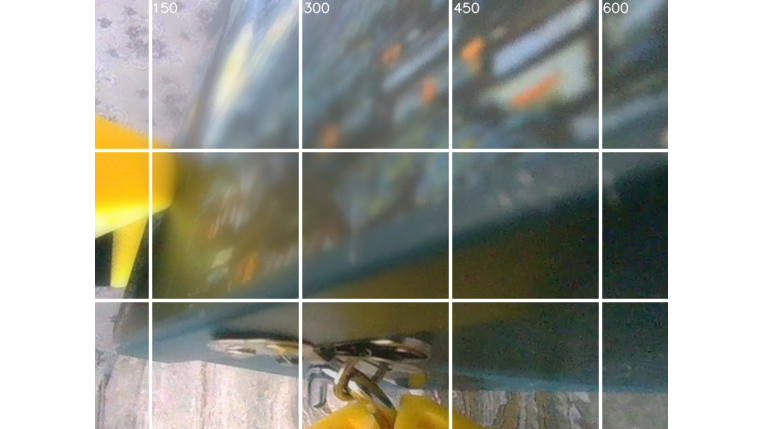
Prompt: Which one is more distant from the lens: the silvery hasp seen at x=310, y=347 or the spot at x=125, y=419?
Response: spot at x=125, y=419

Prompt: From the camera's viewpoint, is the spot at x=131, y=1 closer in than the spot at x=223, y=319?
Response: no

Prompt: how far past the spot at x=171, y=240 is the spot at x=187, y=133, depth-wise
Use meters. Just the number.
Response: 0.029

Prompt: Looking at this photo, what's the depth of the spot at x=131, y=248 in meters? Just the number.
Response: 0.180

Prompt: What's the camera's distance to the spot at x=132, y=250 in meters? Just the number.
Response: 0.180

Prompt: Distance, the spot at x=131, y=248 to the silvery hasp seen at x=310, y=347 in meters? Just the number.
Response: 0.130

